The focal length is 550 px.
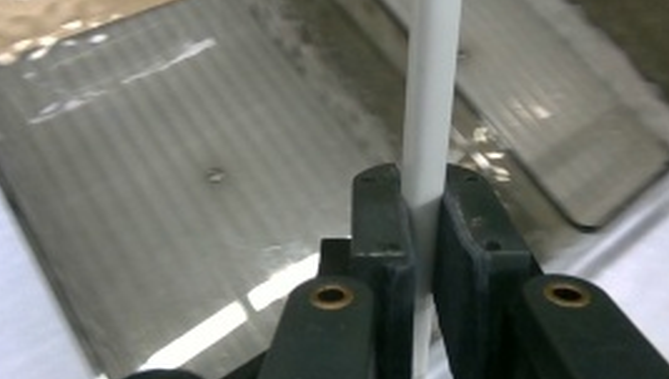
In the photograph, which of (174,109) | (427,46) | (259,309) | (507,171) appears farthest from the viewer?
(174,109)

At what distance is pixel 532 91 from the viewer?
13.00 inches

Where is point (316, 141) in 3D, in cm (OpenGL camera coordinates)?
(-0.9, 2.6, -29.8)

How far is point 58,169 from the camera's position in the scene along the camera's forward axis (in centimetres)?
27.7

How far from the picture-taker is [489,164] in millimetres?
222

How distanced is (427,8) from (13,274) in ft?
0.804

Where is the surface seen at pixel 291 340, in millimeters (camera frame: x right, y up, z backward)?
(-5, -17, -64)

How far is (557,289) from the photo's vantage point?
7.0cm

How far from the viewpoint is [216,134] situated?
0.294 metres

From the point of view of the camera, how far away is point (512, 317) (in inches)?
2.90

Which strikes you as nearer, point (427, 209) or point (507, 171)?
point (427, 209)

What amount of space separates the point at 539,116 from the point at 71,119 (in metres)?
0.263

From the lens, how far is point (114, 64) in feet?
1.008

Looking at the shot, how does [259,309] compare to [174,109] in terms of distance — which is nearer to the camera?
[259,309]

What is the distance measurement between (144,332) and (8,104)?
0.143 metres

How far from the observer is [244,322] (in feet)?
0.825

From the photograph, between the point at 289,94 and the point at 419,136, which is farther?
the point at 289,94

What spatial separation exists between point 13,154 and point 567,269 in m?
0.288

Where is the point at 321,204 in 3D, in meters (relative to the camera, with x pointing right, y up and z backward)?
(-0.006, -0.008, -0.282)

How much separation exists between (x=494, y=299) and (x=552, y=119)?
278mm

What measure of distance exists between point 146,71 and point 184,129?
0.044 metres

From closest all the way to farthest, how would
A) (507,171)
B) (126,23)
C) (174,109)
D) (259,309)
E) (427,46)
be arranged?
(427,46)
(507,171)
(259,309)
(174,109)
(126,23)

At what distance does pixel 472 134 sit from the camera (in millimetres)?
222
